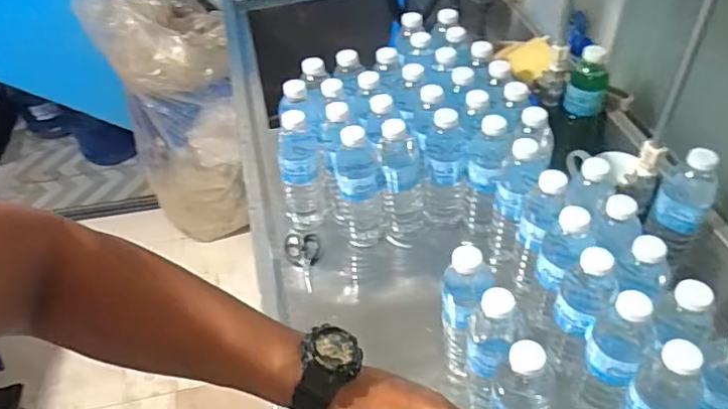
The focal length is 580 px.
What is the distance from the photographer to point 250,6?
1511mm

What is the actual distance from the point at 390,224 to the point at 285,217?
6.71 inches

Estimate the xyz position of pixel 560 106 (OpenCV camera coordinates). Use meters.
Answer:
(0.316, -0.158, 0.936)

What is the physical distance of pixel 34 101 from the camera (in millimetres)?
2293

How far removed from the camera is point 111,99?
5.456ft

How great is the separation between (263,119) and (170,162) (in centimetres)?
42.3

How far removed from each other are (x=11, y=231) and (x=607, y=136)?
0.852m

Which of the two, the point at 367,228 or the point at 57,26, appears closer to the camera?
the point at 367,228

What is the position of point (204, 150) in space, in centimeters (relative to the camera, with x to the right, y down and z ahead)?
(-46.7, -15.9, 170.1)

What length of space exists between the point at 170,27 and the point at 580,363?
129.0 cm

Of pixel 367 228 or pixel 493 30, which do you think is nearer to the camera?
pixel 367 228

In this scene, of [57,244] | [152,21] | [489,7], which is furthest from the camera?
[152,21]

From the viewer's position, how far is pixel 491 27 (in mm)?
1120

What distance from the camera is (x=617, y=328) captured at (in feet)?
2.032

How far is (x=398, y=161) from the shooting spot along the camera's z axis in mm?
811

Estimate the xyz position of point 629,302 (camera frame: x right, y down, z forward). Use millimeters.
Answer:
(256, 94, 569)

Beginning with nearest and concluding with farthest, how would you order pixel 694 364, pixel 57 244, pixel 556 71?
1. pixel 57 244
2. pixel 694 364
3. pixel 556 71

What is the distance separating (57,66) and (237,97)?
56.3cm

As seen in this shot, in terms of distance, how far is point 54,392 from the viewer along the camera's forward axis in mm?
1575

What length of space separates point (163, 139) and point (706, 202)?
4.709 feet

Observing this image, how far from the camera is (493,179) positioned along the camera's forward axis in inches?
31.31

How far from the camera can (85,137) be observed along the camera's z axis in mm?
2310

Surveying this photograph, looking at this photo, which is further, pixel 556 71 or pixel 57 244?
pixel 556 71
